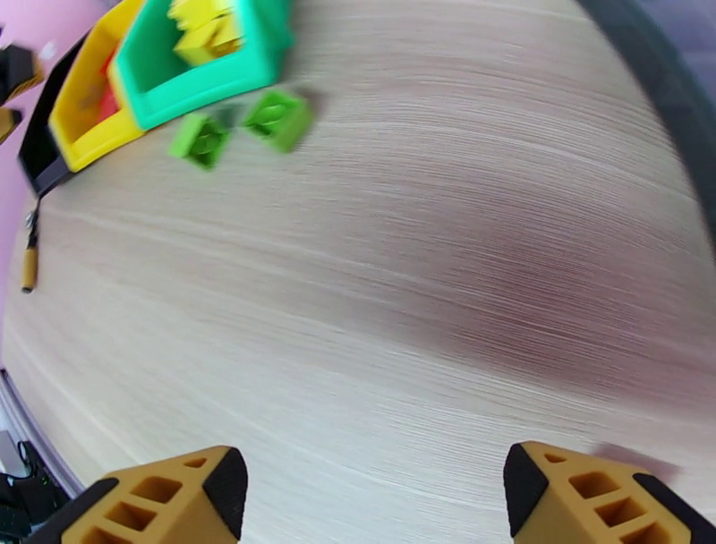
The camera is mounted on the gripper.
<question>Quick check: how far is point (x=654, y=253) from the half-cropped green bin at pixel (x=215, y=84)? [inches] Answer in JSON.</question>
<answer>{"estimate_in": 10.9}</answer>
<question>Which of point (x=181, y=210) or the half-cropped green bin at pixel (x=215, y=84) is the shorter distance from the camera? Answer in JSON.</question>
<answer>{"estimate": "half-cropped green bin at pixel (x=215, y=84)"}</answer>
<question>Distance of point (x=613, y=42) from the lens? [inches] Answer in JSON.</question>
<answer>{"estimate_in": 6.3}</answer>
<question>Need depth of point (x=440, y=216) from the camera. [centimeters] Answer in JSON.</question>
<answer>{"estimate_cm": 18.7}</answer>
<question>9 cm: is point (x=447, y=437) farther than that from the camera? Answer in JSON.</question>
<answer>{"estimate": true}</answer>
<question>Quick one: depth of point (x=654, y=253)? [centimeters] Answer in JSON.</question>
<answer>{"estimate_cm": 15.1}</answer>
